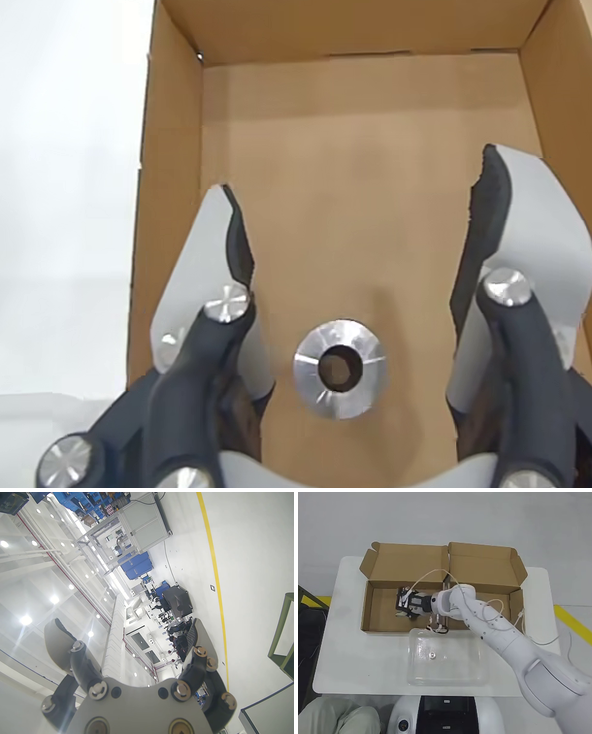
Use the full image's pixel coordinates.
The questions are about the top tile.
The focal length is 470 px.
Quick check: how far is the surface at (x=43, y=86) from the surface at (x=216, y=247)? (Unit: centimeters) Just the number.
25.7

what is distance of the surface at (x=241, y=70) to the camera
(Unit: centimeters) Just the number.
28.7

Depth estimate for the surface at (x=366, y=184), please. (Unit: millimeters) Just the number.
262

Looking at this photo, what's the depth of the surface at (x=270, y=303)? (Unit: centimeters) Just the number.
25.3

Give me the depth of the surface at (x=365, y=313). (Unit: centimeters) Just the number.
24.6

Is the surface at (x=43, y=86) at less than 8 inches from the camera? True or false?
false

